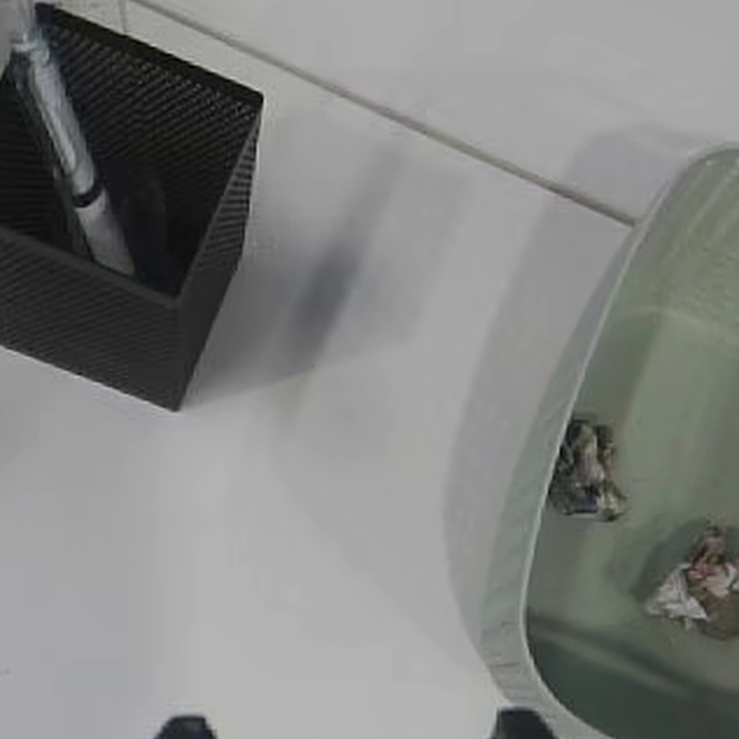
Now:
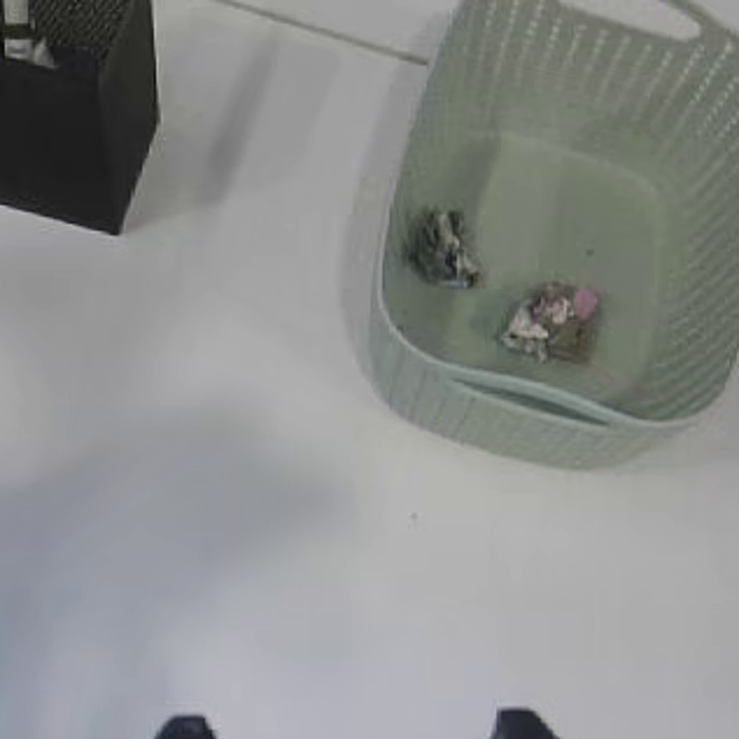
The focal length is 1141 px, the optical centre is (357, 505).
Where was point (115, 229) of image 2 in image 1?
[174, 404]
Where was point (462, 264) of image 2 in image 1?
[606, 502]
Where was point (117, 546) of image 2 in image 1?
out of view
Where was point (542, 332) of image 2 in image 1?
[697, 610]
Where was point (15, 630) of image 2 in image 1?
out of view
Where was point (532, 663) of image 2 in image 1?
out of view
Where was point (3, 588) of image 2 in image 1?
out of view
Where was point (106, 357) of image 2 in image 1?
[146, 577]
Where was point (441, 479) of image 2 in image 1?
out of view
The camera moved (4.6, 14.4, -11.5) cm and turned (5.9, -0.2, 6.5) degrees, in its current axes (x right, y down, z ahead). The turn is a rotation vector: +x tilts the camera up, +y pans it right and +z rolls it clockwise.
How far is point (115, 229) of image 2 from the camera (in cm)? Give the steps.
In image 1: (174, 404)
Lens distortion: small
With the camera's turn undone = (174, 404) rotated by (-5.9, 0.2, -6.5) degrees = (175, 543)
Disparity in y = 543 − 229 = 314 px
Pixels from centre = 543 − 505 = 38 px
Depth = (focal length × move down − pixels from centre × move ahead) ÷ disparity = (1141 × 14.4 − 38 × (-11.5)) ÷ 314 = (16430.4 − (-437)) ÷ 314 = 16867.4 ÷ 314 = 53.7 cm
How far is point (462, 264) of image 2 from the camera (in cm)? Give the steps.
In image 1: (606, 502)
Lens distortion: small
With the camera's turn undone = (606, 502) rotated by (-5.9, 0.2, -6.5) degrees = (616, 591)
Disparity in y = 591 − 264 = 327 px
Pixels from centre = 591 − 505 = 86 px
Depth = (focal length × move down − pixels from centre × move ahead) ÷ disparity = (1141 × 14.4 − 86 × (-11.5)) ÷ 327 = (16430.4 − (-989)) ÷ 327 = 17419.4 ÷ 327 = 53.3 cm
